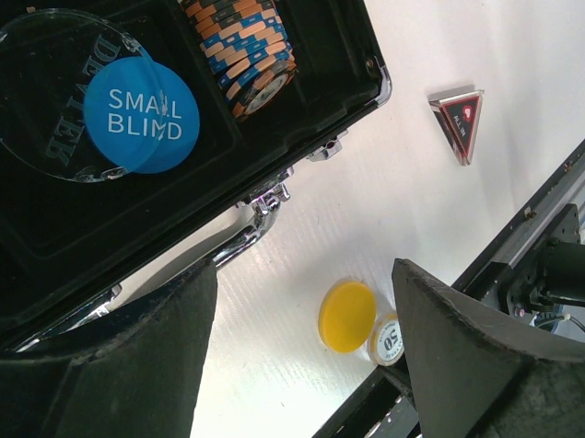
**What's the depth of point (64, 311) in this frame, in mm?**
141 millimeters

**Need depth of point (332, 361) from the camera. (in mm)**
273 millimeters

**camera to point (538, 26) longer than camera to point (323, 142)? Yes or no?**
Yes

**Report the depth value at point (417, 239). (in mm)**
318 millimeters

